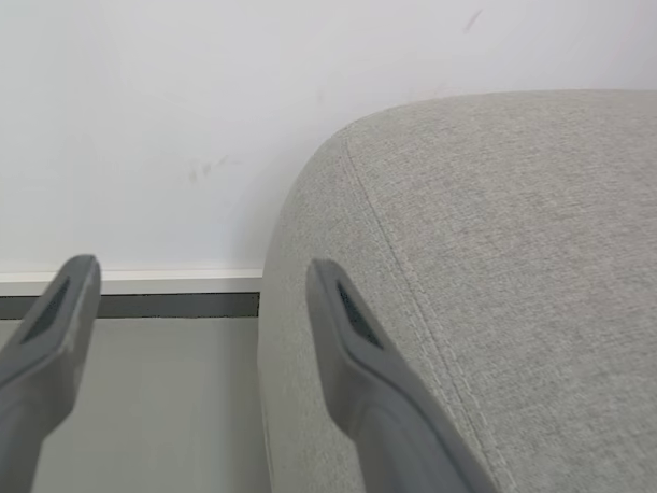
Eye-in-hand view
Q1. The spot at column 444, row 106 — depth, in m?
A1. 0.339 m, roughly.

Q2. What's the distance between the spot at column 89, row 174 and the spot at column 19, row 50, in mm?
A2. approx 130 mm

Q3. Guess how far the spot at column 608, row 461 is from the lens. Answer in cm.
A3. I'd estimate 16.2 cm.

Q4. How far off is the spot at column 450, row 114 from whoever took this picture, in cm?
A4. The camera is 32.2 cm from the spot at column 450, row 114.

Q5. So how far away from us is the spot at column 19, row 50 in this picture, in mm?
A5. Maybe 393 mm.

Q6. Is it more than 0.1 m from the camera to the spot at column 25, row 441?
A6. Nope

